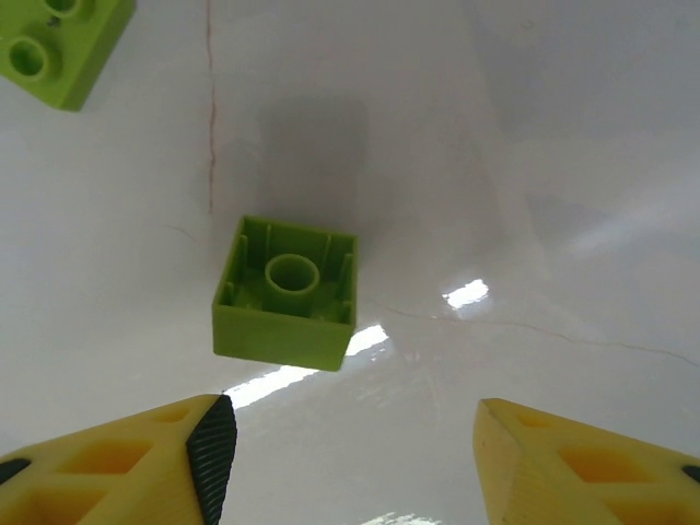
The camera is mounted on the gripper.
gripper lateral delta to the square green brick seen at (286,301):
Left: 0.6 inches
fingers-to-square green brick seen at (286,301) vertical offset, tool frame:
Up: 0.8 inches
gripper advance to level with the square green brick seen at (286,301):
0.6 inches
